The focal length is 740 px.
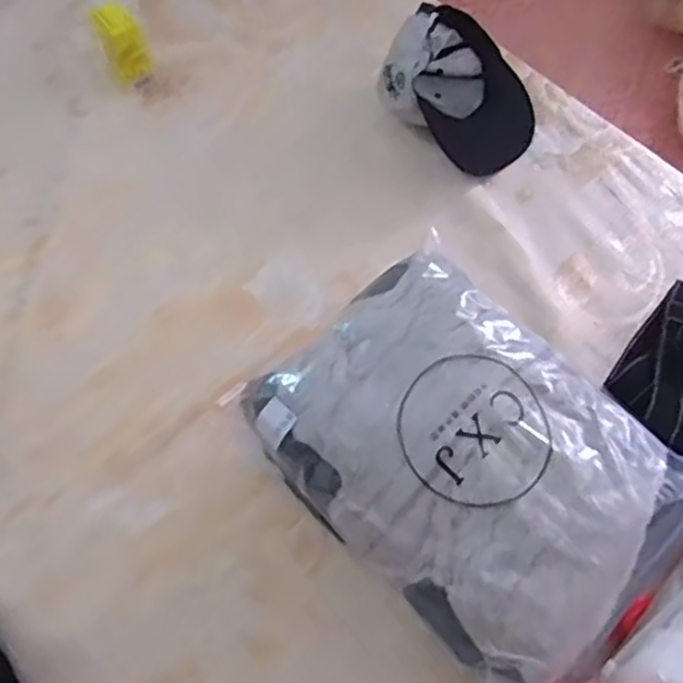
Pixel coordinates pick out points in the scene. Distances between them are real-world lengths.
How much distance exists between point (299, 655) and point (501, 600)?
0.234m

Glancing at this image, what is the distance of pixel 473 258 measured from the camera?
89.6cm

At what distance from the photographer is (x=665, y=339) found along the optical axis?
0.787m

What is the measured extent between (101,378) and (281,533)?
26.3 centimetres

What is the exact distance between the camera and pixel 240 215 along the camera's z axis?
90.6cm

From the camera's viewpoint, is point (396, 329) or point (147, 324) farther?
point (147, 324)

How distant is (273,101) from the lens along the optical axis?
101.9cm

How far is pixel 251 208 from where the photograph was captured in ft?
2.979

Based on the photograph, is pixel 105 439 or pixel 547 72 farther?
pixel 547 72

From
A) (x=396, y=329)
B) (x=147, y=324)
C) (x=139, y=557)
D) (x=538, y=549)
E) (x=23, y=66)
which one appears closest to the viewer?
(x=538, y=549)

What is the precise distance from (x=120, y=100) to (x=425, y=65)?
17.05 inches

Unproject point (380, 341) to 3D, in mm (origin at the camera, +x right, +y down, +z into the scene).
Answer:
(36, 0, 665)

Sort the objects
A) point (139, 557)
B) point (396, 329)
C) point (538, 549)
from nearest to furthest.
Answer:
point (538, 549)
point (396, 329)
point (139, 557)

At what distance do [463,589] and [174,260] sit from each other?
1.656ft

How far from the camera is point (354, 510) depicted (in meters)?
0.630

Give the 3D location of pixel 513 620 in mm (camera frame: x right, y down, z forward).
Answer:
(134, 215, 582)

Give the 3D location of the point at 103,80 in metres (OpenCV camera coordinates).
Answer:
(-0.349, -0.386, 1.086)

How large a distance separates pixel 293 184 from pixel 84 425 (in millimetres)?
369

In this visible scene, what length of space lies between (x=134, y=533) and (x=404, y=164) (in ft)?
1.764

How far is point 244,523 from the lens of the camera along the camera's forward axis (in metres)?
0.787

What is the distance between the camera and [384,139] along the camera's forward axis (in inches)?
37.77

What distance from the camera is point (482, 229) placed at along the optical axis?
0.908m
